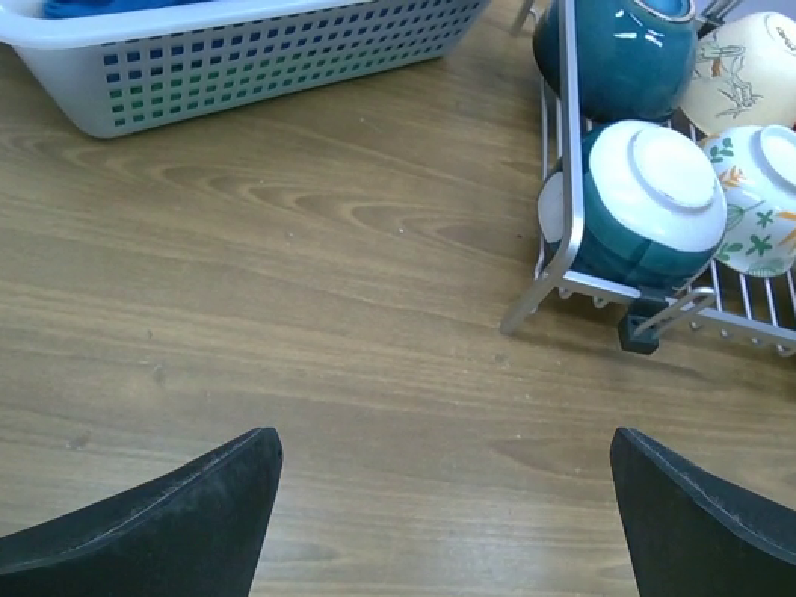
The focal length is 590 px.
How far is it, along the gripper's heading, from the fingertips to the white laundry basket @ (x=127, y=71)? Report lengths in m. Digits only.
0.221

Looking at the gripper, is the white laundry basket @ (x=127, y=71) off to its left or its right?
left

